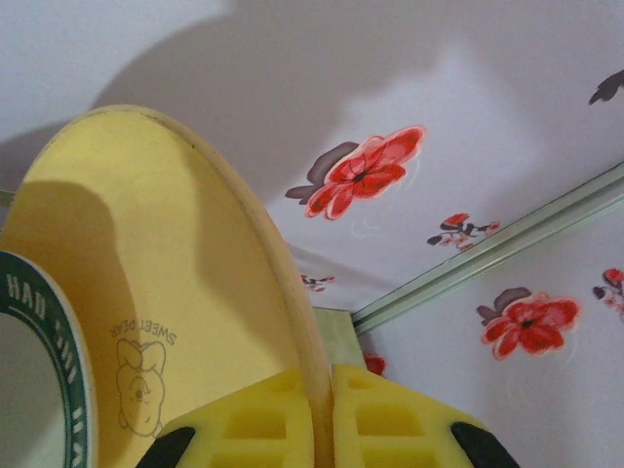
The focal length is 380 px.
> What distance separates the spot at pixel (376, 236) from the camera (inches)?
16.3in
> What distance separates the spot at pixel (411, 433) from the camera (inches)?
2.6in
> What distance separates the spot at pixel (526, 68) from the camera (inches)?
10.5in
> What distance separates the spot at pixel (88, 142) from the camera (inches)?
5.4in
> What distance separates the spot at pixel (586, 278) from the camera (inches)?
17.4in
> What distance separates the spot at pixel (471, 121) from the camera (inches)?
11.7in
